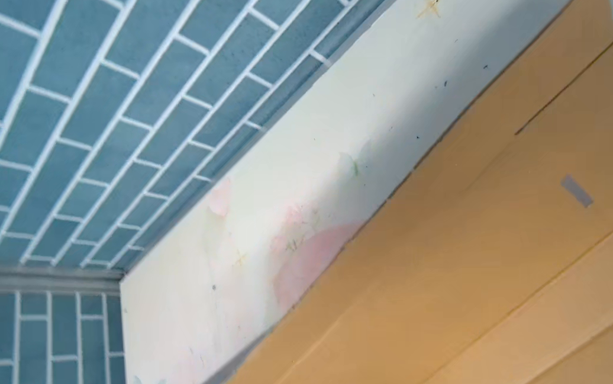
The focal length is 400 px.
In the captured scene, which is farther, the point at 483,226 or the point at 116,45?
the point at 116,45

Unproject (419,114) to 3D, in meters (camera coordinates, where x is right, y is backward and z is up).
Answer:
(0.102, -0.350, 0.062)

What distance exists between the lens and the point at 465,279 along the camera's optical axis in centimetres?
20.5

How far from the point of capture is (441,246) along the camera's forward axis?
17.7 cm

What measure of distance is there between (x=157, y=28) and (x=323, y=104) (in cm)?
16.9

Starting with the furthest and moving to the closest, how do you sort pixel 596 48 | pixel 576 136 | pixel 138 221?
1. pixel 138 221
2. pixel 576 136
3. pixel 596 48

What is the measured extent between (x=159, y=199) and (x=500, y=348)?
529 mm

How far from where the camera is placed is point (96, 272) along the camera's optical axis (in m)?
0.766

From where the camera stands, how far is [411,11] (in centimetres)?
38.0

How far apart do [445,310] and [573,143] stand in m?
0.111

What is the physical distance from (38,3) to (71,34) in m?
0.031

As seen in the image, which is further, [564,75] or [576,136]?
[576,136]

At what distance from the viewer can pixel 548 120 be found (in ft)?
0.455

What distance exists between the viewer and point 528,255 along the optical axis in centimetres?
21.0

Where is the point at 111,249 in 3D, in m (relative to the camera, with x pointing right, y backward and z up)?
(-0.326, -0.727, -0.096)

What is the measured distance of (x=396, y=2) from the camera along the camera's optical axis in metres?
0.397

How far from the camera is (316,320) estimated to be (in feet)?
0.595

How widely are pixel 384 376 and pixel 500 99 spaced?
0.193 m

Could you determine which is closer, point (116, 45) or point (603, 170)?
point (603, 170)

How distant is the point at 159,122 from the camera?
0.514m

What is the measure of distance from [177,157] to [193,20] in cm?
20.3

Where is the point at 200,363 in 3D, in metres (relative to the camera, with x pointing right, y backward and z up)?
(-0.134, -0.521, -0.210)

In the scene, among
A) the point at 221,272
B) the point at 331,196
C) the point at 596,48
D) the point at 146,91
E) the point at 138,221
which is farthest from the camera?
the point at 138,221
